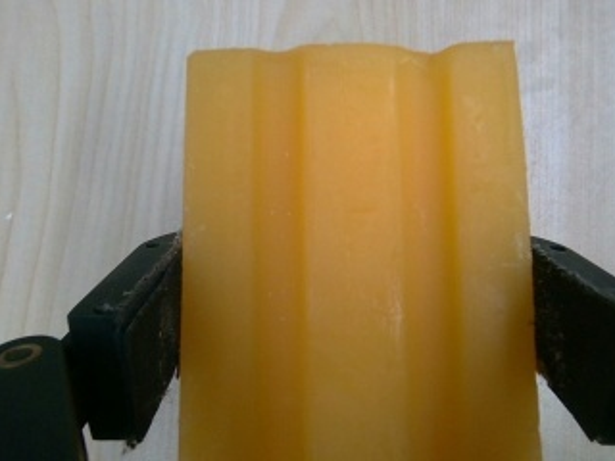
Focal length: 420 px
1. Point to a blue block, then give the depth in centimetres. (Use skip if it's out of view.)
skip
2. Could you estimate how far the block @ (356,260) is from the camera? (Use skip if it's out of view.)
Approximately 7.2 centimeters
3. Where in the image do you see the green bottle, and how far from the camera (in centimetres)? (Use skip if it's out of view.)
skip
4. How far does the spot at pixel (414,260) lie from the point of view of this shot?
Approximately 7.2 centimeters
